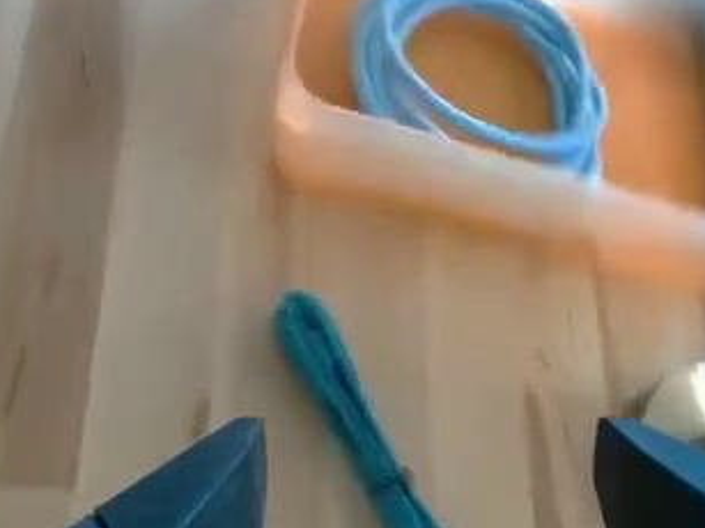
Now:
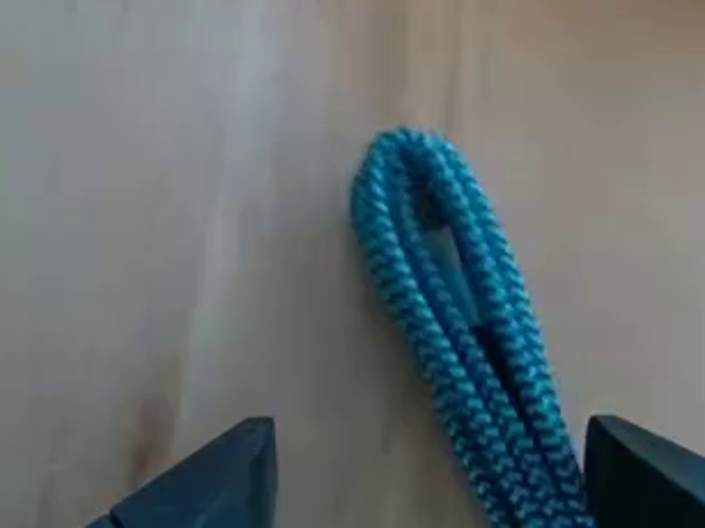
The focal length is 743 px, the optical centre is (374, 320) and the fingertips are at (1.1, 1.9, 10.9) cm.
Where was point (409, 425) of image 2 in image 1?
[302, 415]
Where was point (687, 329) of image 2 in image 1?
[419, 371]
